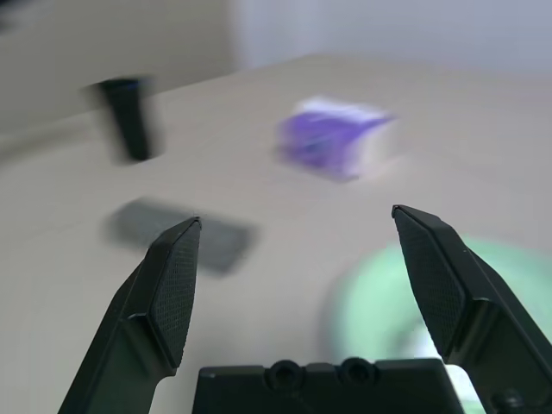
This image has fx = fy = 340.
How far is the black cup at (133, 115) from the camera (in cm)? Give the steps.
Physical size: about 12.9 cm
Edge pixels: (117, 78), (152, 156)
Size in pixels = sqrt((152 - 117)^2 + (156 - 78)^2) = 85 px
Depth = focal length * physical size / size in pixels = 340 * 12.9 / 85 = 51.6 cm
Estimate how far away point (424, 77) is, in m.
0.898
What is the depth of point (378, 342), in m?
0.253
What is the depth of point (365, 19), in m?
1.101
